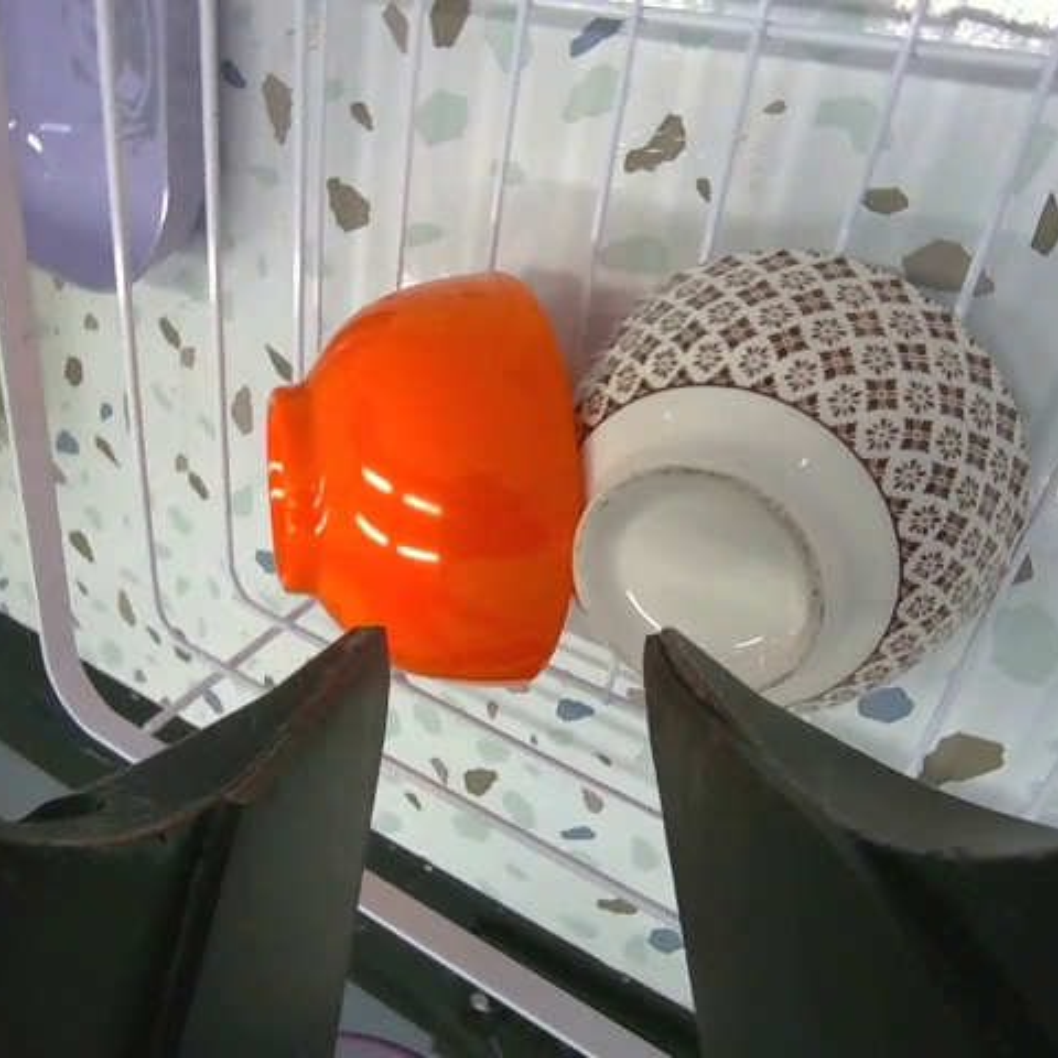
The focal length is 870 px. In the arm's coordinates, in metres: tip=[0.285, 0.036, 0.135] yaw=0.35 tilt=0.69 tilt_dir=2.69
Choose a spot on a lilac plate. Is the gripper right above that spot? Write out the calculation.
Lilac plate: at (54, 111)
Going straight down, the gripper lands at: (615, 558)
Offset right in the picture ≈ -0.282 m
Offset up in the picture ≈ 0.100 m
Picture right, in the arm's axes = (cos(yaw), sin(yaw)) = (cos(0.35), sin(0.35)) = (0.939, 0.343)
Picture up, in the arm's axes = (-sin(yaw), cos(yaw)) = (-0.343, 0.939)
Move = offset right × picture right + offset up × picture up = -0.282 × (0.939, 0.343) + 0.100 × (-0.343, 0.939) = (-0.299, -0.003) m
Goal = tip + move = (0.285, 0.036) + (-0.299, -0.003) = (-0.014, 0.033) m
Distance to move = √((-0.299)² + (-0.003)²) = 0.299 m
Lined up (within 0.02 m)? 0.299 ≥ 0.02, so no
